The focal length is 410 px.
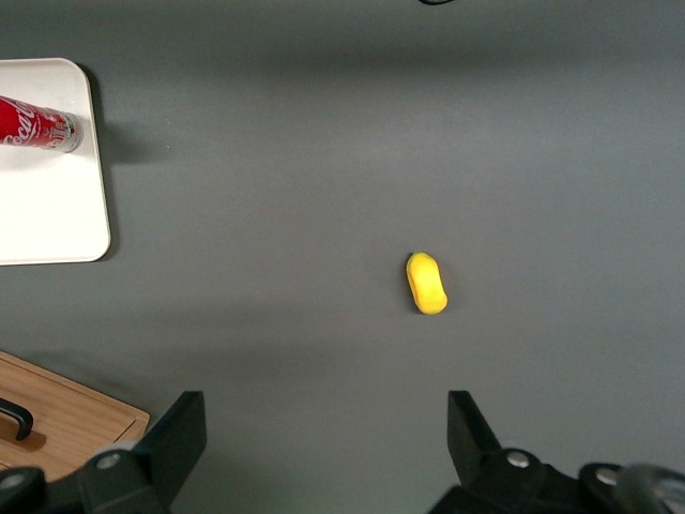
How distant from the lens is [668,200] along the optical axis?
1.874ft

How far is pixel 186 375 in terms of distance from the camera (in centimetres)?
60.5

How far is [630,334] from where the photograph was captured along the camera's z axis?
60.2 cm

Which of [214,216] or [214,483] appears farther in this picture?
[214,483]

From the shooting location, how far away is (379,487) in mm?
638

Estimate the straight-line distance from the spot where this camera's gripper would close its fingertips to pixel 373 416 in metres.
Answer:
0.501

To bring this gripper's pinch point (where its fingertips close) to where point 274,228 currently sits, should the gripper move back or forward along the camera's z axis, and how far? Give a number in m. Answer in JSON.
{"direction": "forward", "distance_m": 0.417}

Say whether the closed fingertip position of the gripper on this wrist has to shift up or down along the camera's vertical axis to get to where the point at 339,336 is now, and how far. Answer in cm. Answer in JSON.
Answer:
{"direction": "down", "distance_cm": 6.1}

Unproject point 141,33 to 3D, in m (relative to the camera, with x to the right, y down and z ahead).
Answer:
(-0.267, -0.291, 0.531)

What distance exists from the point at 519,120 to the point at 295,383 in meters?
0.485

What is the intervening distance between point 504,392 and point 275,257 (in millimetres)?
393

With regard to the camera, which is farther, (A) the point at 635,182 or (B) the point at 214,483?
(B) the point at 214,483

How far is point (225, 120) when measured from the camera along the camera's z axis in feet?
1.799

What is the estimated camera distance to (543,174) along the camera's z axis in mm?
563

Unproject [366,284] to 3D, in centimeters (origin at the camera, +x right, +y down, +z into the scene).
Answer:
(2.7, 3.8, 58.5)

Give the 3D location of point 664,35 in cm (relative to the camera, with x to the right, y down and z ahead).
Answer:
(41.5, -29.1, 53.7)

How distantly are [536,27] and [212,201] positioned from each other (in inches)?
19.21

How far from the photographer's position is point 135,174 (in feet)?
1.834

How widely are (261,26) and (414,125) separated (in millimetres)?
237

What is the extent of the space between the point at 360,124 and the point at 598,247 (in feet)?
1.240

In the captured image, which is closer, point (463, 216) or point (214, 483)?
point (463, 216)

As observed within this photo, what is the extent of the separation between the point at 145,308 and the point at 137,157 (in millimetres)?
212

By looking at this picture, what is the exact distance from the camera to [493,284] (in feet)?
1.926

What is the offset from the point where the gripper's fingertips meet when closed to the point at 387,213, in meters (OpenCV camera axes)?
(0.065, -0.114, 0.415)

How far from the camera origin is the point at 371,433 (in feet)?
2.042
